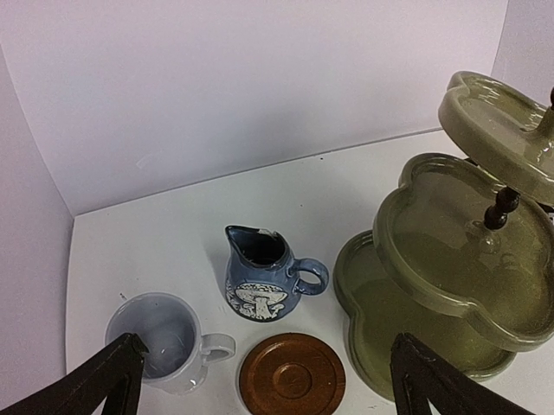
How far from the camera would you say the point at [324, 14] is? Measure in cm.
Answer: Roughly 41.3 centimetres.
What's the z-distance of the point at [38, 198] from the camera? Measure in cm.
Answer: Somewhere near 34.7 centimetres.
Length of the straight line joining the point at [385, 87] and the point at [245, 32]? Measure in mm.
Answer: Looks like 325 millimetres.
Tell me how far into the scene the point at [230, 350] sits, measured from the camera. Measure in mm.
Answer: It's about 228 millimetres away.
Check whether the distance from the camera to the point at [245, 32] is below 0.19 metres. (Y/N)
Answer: N
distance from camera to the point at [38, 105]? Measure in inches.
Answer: That's 13.1 inches.
